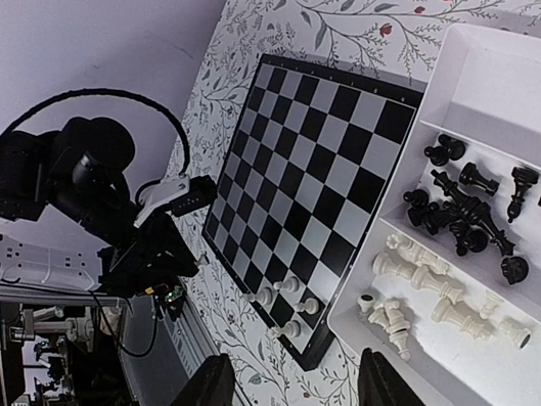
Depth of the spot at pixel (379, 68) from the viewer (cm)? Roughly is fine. 31 cm
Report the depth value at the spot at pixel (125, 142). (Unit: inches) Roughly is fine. 12 in
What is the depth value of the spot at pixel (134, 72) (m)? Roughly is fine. 0.66 m
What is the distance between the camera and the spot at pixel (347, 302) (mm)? 283 mm
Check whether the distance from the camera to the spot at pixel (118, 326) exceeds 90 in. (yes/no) No
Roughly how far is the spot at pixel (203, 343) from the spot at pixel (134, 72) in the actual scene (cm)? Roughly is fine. 54 cm
